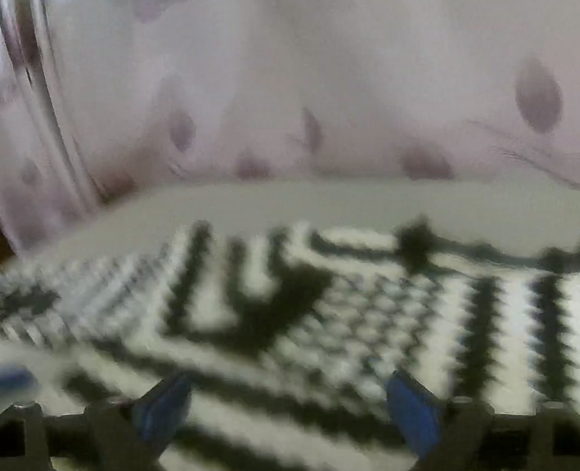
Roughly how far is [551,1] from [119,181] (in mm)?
699

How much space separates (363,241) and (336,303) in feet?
0.297

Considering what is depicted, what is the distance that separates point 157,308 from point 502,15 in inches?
17.09

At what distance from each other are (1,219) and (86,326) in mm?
819

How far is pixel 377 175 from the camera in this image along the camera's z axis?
1.659 ft

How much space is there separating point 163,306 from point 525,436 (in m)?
0.278

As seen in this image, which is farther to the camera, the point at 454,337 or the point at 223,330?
the point at 223,330

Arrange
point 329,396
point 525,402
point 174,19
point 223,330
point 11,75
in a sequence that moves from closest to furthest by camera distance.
point 525,402 < point 329,396 < point 223,330 < point 174,19 < point 11,75

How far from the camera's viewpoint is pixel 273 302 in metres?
0.296

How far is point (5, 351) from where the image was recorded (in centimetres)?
31.4

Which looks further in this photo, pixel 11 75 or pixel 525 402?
pixel 11 75

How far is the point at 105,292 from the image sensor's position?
38.0 centimetres

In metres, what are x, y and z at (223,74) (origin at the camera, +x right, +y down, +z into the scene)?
(-0.092, -0.227, 0.562)

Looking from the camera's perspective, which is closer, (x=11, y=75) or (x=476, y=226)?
(x=476, y=226)

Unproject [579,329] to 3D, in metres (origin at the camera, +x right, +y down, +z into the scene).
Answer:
(0.166, 0.049, 0.197)

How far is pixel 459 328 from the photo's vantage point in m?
0.229

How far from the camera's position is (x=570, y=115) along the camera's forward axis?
36.9 centimetres

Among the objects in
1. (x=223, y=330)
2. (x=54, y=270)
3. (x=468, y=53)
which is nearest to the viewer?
(x=223, y=330)

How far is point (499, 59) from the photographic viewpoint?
38.5 centimetres

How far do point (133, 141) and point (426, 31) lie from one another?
48.9cm

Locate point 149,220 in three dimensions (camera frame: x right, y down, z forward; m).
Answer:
(-0.191, -0.023, 0.561)

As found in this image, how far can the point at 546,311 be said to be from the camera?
221mm

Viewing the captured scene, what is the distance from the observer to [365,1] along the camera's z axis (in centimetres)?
39.8
